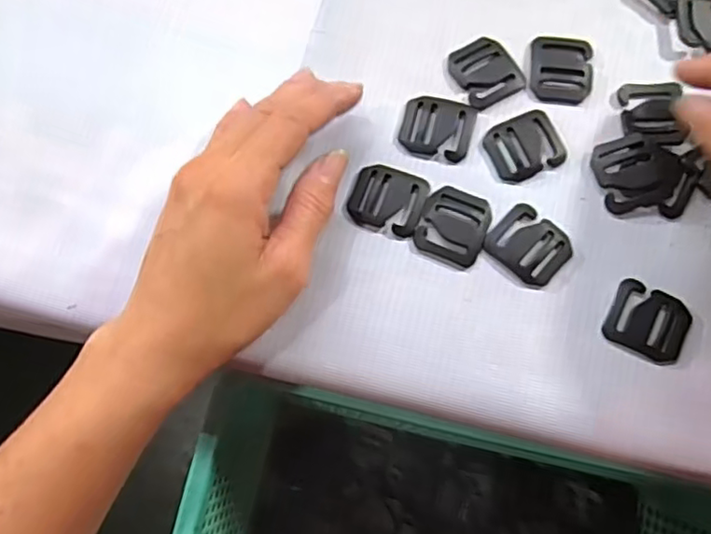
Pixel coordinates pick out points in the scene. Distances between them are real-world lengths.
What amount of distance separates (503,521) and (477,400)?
16.4cm

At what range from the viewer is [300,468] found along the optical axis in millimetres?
414

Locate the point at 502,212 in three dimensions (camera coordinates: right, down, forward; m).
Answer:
(0.069, -0.026, 0.296)

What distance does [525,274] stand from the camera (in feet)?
0.944

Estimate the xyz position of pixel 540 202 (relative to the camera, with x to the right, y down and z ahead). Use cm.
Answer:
(8.8, -3.1, 29.8)

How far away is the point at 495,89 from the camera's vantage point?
313 mm

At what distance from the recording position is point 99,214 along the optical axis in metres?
0.308

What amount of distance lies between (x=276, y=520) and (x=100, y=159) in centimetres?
25.4

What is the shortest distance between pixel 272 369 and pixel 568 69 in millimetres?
207

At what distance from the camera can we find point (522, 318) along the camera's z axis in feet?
0.933

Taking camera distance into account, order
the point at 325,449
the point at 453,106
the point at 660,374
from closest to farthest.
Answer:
the point at 660,374 → the point at 453,106 → the point at 325,449

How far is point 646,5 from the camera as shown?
32.4cm

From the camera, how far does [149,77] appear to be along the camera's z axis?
1.089ft

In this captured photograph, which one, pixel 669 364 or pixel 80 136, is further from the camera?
pixel 80 136

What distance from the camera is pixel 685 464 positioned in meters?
0.268

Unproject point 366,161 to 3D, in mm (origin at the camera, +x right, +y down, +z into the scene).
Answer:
(5, -52, 306)

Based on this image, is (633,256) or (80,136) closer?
(633,256)

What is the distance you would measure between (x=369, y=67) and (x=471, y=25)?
0.059 meters

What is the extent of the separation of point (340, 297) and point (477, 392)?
75mm

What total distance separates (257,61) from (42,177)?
0.124 metres

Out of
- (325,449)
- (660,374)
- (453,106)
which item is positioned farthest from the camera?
(325,449)

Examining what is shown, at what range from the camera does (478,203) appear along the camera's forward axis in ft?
0.978

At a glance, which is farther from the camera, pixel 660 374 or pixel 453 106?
pixel 453 106
